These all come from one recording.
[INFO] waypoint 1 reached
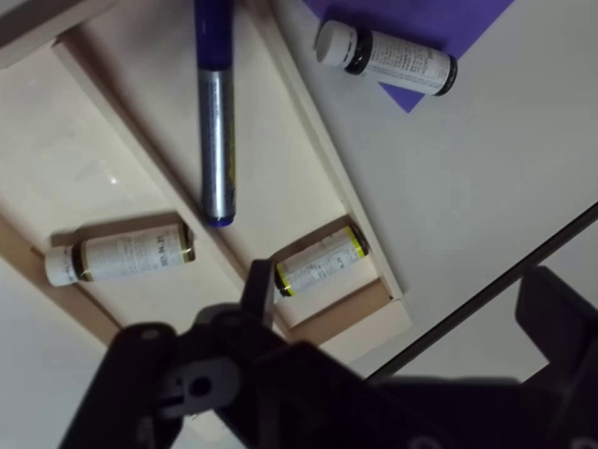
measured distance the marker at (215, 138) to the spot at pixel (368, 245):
13 cm
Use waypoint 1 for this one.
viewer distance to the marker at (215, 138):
24 cm
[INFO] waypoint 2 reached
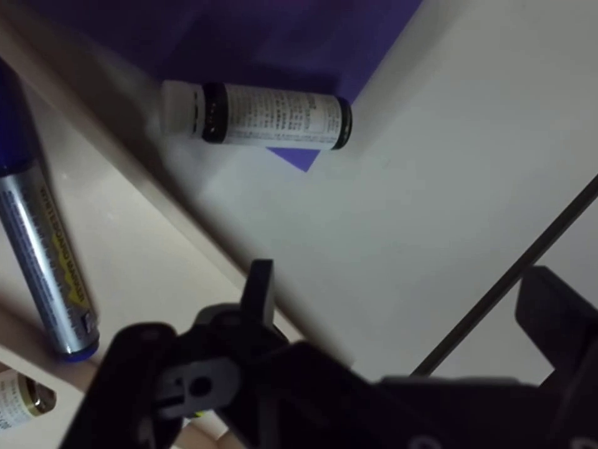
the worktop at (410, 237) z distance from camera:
28 cm
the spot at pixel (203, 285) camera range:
23 cm
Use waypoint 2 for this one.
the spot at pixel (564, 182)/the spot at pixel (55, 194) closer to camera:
The spot at pixel (55, 194)
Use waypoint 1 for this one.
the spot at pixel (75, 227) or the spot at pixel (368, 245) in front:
The spot at pixel (75, 227)
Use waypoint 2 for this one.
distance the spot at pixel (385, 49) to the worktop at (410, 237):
11 cm
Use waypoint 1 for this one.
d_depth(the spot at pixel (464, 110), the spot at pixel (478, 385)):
20 cm
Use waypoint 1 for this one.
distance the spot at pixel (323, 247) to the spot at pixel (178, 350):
20 cm
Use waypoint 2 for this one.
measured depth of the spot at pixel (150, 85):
18 cm
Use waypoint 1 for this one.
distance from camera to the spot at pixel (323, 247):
30 cm
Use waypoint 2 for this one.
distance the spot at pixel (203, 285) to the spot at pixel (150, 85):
10 cm
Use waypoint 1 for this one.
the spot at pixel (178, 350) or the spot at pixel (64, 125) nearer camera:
The spot at pixel (178, 350)
